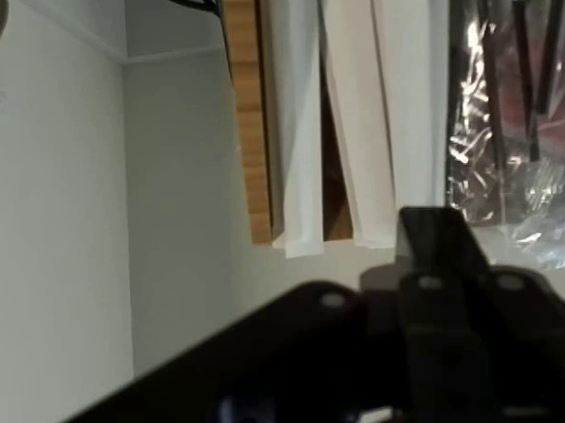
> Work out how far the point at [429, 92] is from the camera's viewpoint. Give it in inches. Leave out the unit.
8.7
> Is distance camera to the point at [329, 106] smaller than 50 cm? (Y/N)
Y
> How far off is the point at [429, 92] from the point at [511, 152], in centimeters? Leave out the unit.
4.4
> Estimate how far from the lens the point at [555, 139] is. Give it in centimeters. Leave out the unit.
23.8
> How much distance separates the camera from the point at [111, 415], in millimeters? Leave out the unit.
92
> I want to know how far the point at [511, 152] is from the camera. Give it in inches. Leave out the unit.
9.5
